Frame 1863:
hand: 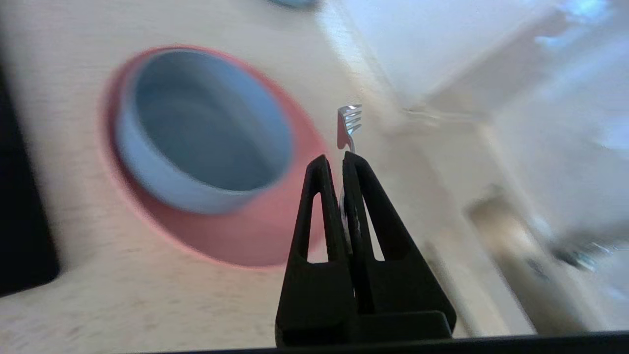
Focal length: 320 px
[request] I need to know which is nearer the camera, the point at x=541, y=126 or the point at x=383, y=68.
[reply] point at x=383, y=68
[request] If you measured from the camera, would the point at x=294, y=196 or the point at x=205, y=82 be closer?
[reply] point at x=205, y=82
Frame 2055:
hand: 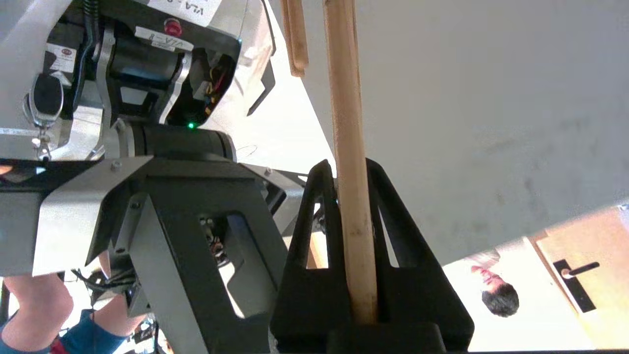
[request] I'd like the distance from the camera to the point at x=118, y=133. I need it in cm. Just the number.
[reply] 45.9
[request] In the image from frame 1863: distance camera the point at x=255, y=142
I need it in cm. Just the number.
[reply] 27.4
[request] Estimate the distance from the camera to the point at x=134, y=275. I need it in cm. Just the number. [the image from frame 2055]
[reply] 48.5
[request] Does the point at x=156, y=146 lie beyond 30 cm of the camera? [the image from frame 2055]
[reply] yes
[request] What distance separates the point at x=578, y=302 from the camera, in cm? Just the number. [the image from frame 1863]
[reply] 81.4
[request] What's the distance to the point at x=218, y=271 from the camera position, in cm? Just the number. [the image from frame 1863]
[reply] 23.0
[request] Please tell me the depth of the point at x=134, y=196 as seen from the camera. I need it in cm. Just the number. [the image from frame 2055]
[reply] 37.6
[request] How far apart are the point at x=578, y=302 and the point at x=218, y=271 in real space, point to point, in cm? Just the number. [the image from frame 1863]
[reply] 98.5
